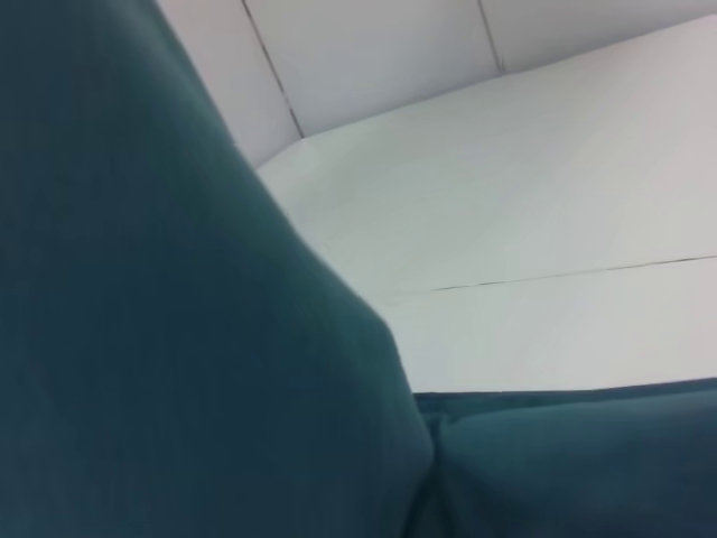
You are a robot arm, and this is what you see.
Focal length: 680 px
Input: Tell me the distance from the viewpoint to the spot at <681, 50>. In centimetres, please. Format: JSON
Output: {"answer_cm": 70.9}
Input: Of the spot at <650, 364> and the spot at <565, 74>, which is a longer way from the camera? Format: JSON
Output: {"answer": "spot at <565, 74>"}
Input: For the spot at <686, 315> and the spot at <674, 222>, which is farther from the camera? Format: JSON
Output: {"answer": "spot at <674, 222>"}
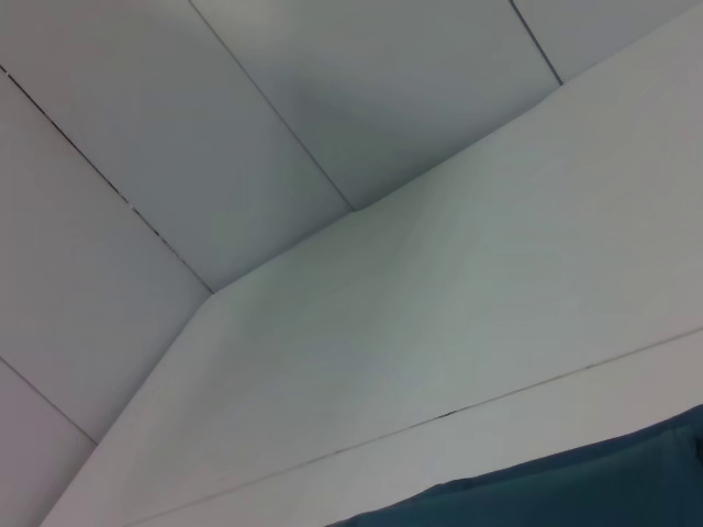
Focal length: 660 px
Input: Tell me the distance from the viewpoint to the spot at <181, 281>. In centimetres, please. Format: JSON
Output: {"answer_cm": 127.2}
Input: Of the spot at <160, 270> and the spot at <657, 273>, which is a longer way from the camera? Format: JSON
Output: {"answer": "spot at <160, 270>"}
Input: For the spot at <482, 489> and the spot at <681, 65>, which is farther from the camera? Format: JSON
Output: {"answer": "spot at <681, 65>"}
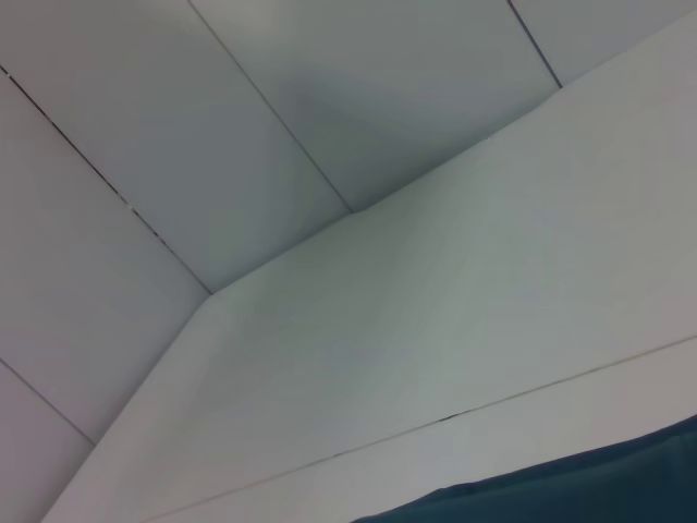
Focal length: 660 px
Input: Tell me the distance from the viewpoint to the spot at <534, 204>. In centimetres, please. Format: JSON
Output: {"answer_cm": 68.7}
Input: Of the spot at <179, 389> and the spot at <317, 497>, which is a longer way from the camera? Format: JSON
Output: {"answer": "spot at <179, 389>"}
Input: For the spot at <423, 169> and the spot at <236, 230>, which is farther from the camera? Format: JSON
Output: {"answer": "spot at <236, 230>"}
